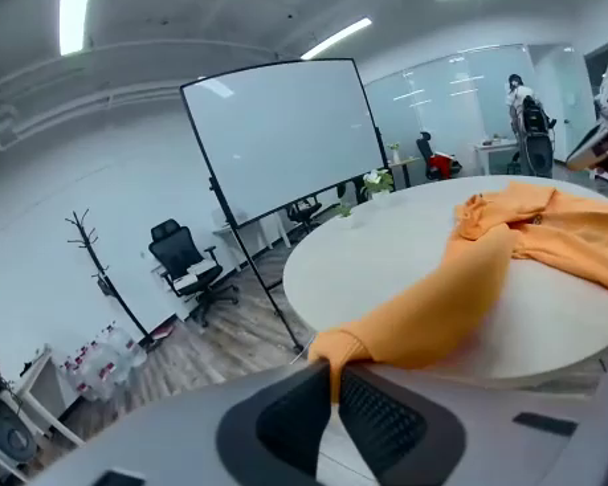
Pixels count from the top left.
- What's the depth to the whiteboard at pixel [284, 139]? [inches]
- 46.4 inches
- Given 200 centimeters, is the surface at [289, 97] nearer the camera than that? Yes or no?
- yes
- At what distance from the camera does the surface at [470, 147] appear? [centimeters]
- 267.2 centimeters
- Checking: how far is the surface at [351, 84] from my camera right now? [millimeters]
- 1248 millimeters
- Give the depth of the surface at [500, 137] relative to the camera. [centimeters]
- 196.7 centimeters
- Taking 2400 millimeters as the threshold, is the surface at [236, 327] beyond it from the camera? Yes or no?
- no
